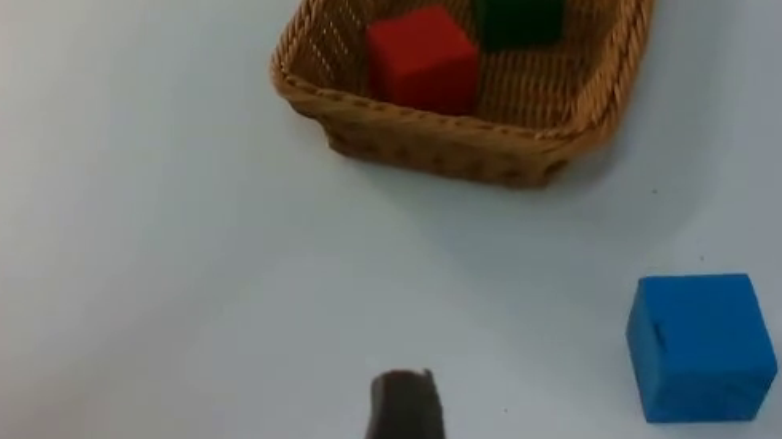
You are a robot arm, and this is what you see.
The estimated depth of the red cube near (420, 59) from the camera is 21.4 inches.
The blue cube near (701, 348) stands 1.9 inches high.
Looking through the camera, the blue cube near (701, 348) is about 16.9 inches away.
